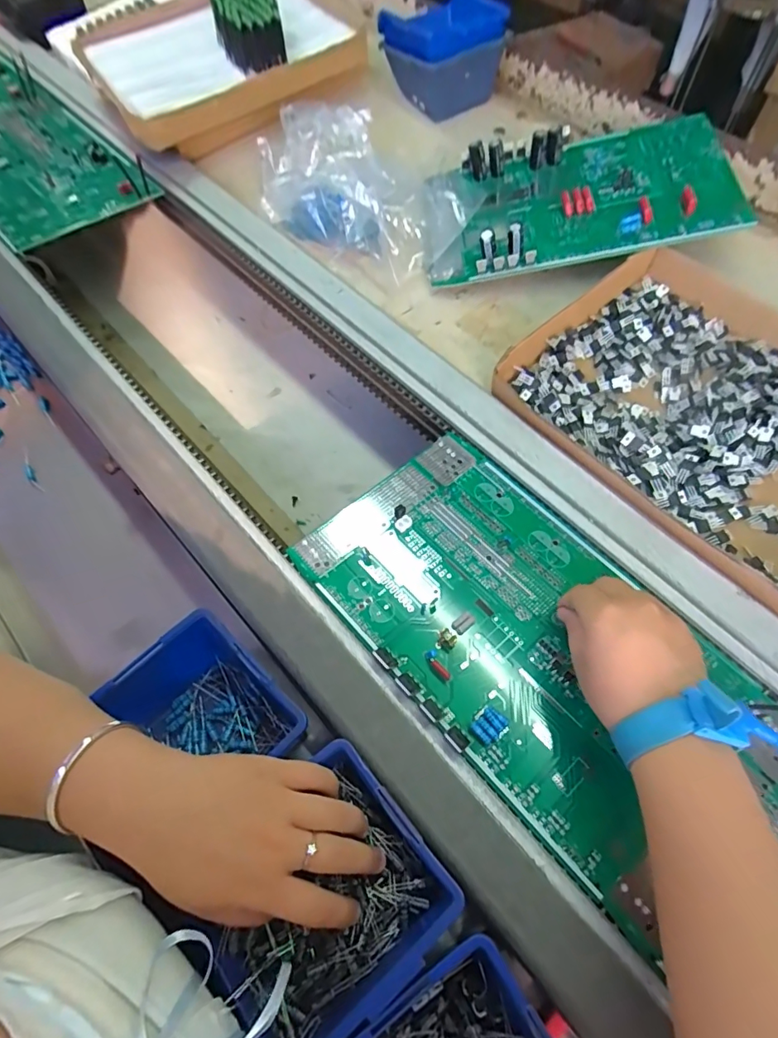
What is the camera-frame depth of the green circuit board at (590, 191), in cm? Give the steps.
Opposite edges: (423, 226), (733, 170)
Physical span across the line of sight: about 32.8 cm
Span in the image = sqrt((733 - 423)^2 + (226 - 170)^2) = 315 px
Focal length: about 480 px
Depth = focal length * physical span / span in the image = 480 * 32.8 / 315 = 50.0 cm
